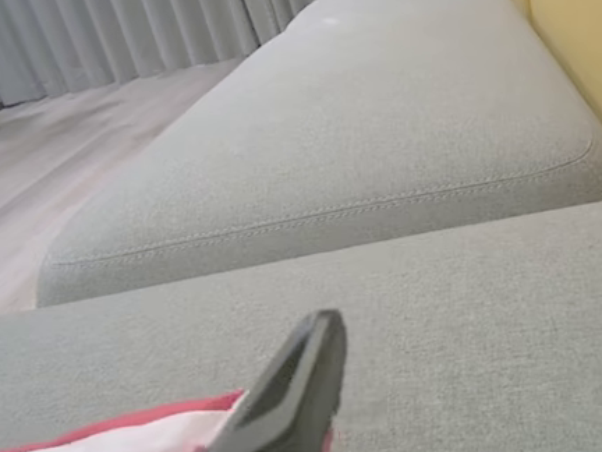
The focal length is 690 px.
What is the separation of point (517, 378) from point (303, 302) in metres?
0.14

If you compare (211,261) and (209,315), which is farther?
(211,261)

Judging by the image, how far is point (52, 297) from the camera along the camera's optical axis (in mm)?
677

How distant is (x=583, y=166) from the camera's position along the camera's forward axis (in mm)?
565

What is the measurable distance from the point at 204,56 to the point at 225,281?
3718mm

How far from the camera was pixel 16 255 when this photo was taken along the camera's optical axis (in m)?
1.86

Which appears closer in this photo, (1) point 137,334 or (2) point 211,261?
(1) point 137,334

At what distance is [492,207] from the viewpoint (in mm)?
562

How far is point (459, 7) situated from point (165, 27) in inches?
116.42

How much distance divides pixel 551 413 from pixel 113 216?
543 millimetres

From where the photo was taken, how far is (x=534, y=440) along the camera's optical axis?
212 millimetres

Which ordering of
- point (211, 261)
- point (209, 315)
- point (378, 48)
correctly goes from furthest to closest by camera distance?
point (378, 48) → point (211, 261) → point (209, 315)

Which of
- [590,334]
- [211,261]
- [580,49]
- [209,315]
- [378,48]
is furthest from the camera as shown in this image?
[378,48]

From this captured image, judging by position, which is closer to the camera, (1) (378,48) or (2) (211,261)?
(2) (211,261)

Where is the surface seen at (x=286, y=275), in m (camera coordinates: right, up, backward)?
(-0.007, -0.028, -0.404)

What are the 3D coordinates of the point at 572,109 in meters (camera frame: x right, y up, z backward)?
(0.264, 0.117, -0.648)

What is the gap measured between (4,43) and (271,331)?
422.6 centimetres

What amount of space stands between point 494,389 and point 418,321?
67mm

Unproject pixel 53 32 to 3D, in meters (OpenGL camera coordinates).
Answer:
(-1.261, 1.008, -4.097)

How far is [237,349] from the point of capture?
0.33 meters

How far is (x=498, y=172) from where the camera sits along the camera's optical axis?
0.57 metres

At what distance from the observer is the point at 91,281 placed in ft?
2.17

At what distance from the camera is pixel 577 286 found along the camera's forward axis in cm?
28.8
